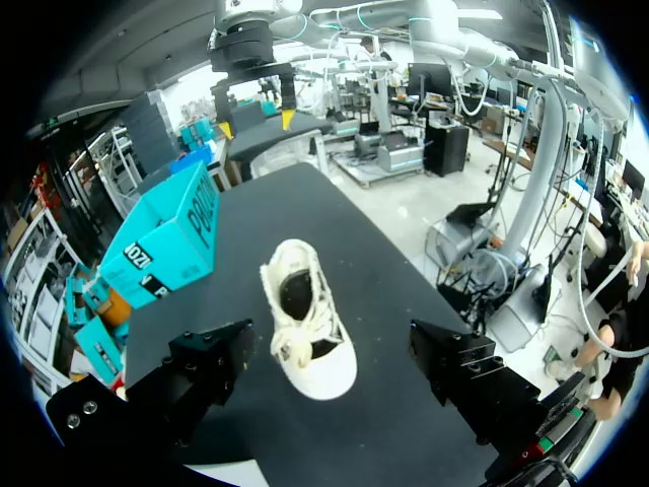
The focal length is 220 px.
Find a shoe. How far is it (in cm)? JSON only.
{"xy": [304, 336], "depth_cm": 22.6}
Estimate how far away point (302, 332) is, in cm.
22.7
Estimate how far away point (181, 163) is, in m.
1.169
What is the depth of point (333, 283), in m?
0.365
